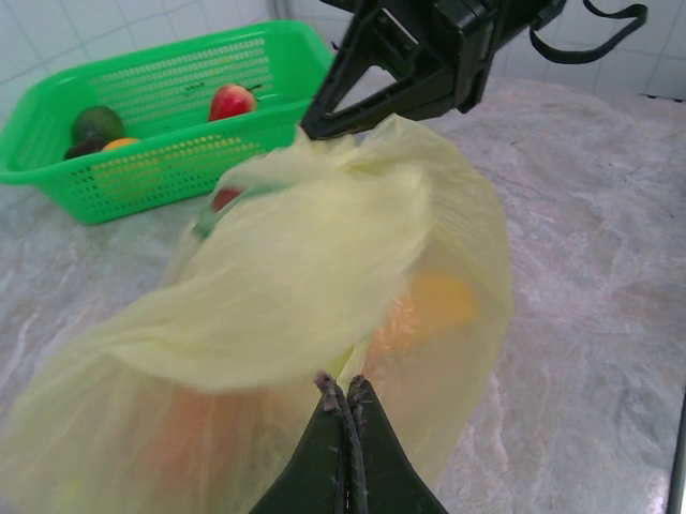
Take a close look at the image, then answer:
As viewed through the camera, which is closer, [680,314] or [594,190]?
[680,314]

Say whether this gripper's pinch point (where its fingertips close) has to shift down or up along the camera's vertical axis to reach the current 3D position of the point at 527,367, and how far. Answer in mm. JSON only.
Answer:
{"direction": "down", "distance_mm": 47}

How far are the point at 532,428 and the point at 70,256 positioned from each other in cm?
47.2

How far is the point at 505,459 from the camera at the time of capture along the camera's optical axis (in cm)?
26.8

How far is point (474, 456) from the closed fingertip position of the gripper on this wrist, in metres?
0.217

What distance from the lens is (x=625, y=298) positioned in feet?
1.103

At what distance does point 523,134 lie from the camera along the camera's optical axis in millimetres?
501

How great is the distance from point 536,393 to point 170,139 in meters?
0.382

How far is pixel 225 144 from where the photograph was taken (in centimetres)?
43.9

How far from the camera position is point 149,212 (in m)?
0.486

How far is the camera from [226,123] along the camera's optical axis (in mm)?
408

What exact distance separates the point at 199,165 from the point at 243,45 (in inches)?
9.37

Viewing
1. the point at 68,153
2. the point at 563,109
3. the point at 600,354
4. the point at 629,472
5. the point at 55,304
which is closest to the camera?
the point at 629,472

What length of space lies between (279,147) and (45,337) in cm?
29.4

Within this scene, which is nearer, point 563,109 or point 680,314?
point 680,314

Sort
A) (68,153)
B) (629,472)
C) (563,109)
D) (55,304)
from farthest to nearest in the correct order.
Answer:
(563,109) → (68,153) → (55,304) → (629,472)

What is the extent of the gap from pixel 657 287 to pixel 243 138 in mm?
402

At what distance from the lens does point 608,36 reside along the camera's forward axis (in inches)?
22.58

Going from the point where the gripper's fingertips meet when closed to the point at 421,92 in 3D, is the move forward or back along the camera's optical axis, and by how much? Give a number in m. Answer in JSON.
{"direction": "forward", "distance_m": 0.115}

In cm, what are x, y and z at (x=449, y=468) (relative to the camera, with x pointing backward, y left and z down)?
(-26.9, -6.9, 13.5)

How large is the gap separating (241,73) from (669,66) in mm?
586

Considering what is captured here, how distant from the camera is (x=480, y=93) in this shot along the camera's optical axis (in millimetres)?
246

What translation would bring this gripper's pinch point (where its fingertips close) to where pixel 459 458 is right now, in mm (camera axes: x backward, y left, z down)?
(-176, -75, 97)

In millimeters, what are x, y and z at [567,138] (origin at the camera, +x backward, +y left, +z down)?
(-486, -263, -141)

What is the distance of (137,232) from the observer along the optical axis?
466 millimetres

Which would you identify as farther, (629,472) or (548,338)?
(548,338)

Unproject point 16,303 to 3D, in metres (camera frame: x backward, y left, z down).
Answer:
(-0.415, 0.325, 0.044)
